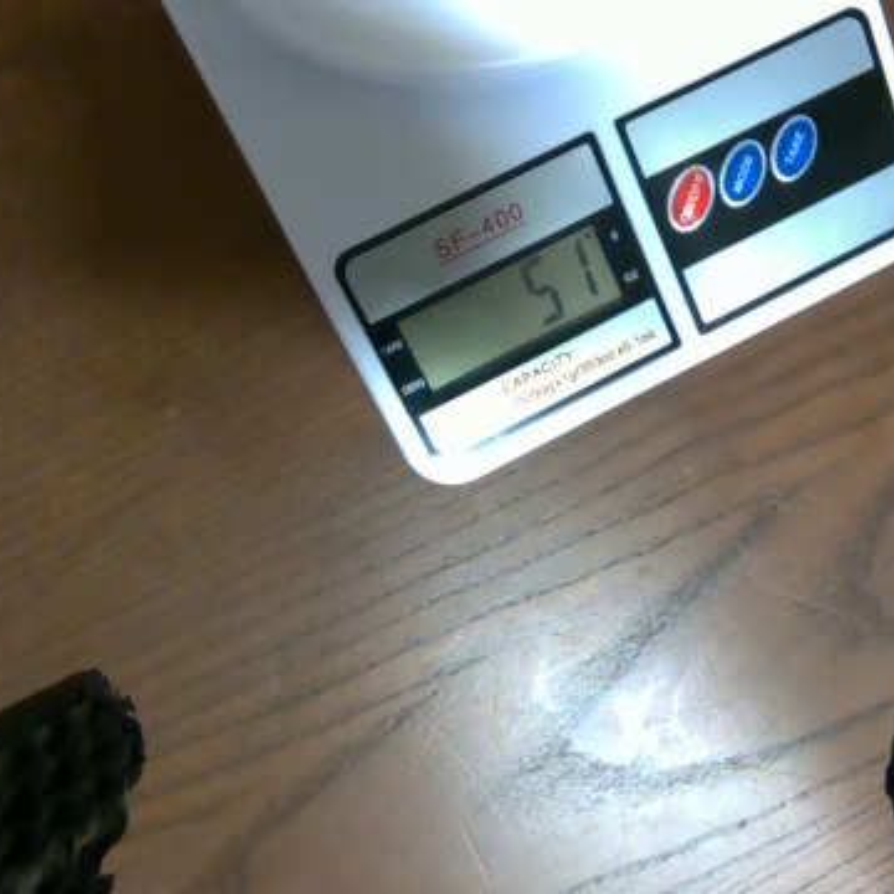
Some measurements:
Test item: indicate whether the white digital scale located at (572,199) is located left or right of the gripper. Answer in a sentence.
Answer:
To grasp the white digital scale located at (572,199), the jaws have to slide right.
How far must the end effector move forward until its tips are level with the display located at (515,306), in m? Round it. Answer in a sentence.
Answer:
Looking down the gripper's axis, the fingertips are behind the display located at (515,306) by 0.12 m.
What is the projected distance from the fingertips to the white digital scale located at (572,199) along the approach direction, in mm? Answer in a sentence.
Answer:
To be level with the white digital scale located at (572,199), the gripper must still advance 123 mm.
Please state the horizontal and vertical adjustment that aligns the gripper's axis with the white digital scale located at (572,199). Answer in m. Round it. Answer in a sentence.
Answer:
The alignment correction needed for the white digital scale located at (572,199) in gripper coordinates is 0.01 m right and 0.04 m up.
